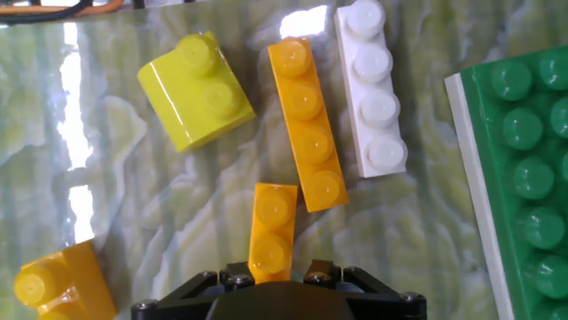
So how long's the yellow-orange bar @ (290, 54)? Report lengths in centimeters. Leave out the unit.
12.2

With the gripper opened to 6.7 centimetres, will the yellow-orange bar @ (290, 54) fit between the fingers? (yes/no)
yes

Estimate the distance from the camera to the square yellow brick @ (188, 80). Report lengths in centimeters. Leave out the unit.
27.4

